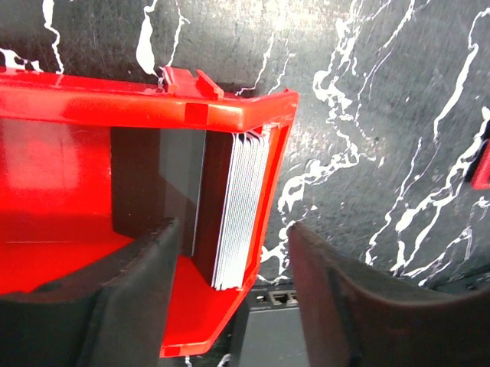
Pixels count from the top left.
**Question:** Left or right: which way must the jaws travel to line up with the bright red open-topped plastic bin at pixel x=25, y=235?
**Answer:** left

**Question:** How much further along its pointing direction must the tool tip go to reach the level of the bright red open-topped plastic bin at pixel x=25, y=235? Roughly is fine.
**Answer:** 2 cm

